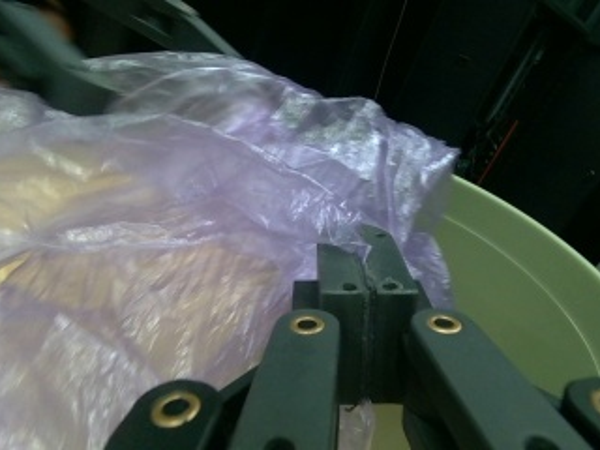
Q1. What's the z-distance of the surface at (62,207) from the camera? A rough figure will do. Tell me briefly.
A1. About 115 mm.

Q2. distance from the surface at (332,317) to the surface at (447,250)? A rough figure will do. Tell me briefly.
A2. roughly 266 mm

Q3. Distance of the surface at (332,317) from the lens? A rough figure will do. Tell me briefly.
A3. 72 mm.

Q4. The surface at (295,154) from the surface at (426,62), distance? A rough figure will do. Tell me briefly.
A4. Straight line: 1524 mm.

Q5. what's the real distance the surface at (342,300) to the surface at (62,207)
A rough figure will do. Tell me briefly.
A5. Around 84 mm, point to point.

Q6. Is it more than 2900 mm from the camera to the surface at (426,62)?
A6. No.

